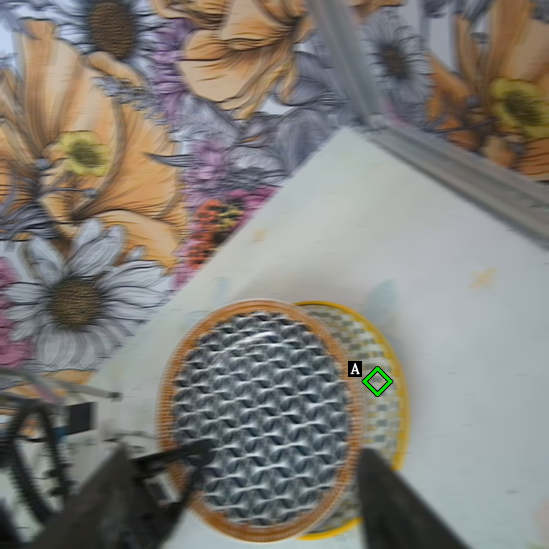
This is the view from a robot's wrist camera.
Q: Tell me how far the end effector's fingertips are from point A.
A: 22.5 cm
